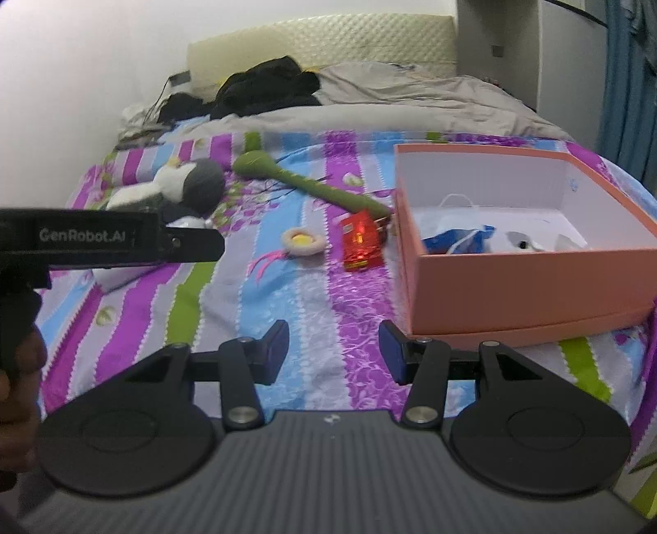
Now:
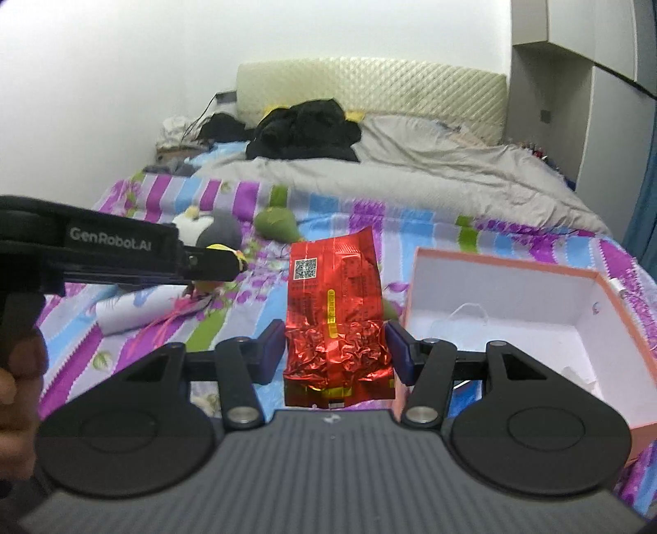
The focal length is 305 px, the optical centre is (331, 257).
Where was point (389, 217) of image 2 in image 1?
[361, 140]
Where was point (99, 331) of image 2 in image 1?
[98, 290]
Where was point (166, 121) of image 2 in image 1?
[125, 110]
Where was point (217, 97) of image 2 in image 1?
[170, 80]
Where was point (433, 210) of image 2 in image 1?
[402, 130]
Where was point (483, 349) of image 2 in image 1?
[476, 230]
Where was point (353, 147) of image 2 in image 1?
[314, 94]
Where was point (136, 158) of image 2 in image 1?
[101, 151]
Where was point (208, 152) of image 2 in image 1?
[171, 130]
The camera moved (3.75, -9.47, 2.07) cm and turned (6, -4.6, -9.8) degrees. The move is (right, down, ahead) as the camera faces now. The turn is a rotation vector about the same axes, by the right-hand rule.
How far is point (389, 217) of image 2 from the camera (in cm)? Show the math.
In image 1: (361, 140)
Lens distortion: too large to triangulate
Depth ≈ 72.3 cm
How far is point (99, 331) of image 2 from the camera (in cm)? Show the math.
In image 1: (98, 290)
Lens distortion: too large to triangulate
Depth ≈ 42.2 cm
